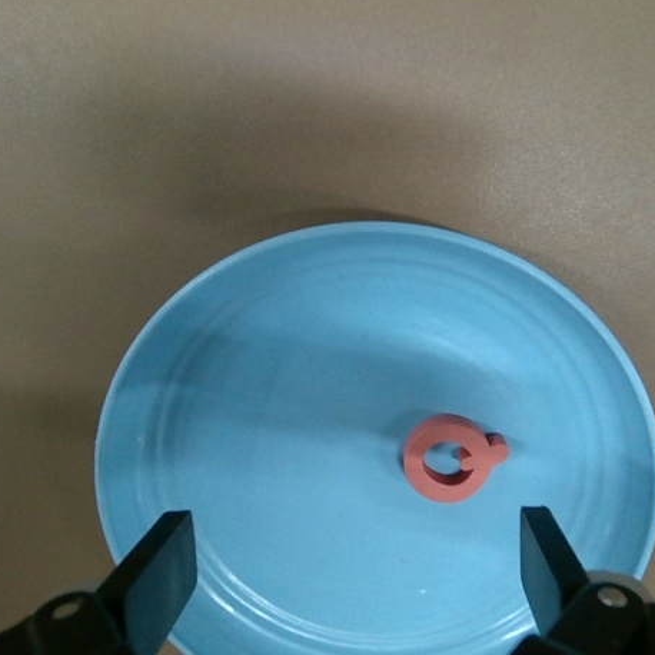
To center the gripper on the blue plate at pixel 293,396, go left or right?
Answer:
left
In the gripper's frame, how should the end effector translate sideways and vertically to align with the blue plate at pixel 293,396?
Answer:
0.026 metres to the left and 0.025 metres up
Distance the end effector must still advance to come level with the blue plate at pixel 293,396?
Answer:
0.043 metres
